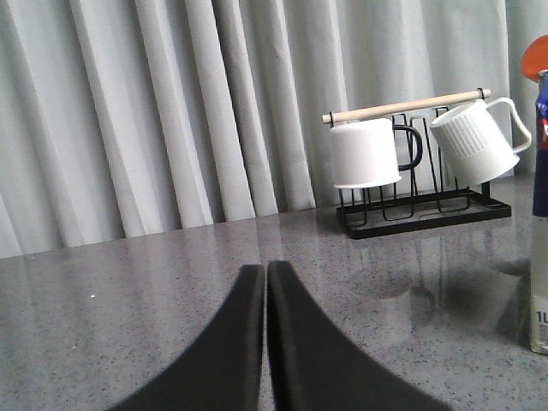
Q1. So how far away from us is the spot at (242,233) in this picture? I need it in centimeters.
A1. roughly 69.9 cm

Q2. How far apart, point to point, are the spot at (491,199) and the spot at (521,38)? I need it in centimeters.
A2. roughly 36.5 cm

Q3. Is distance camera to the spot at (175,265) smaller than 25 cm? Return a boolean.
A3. false

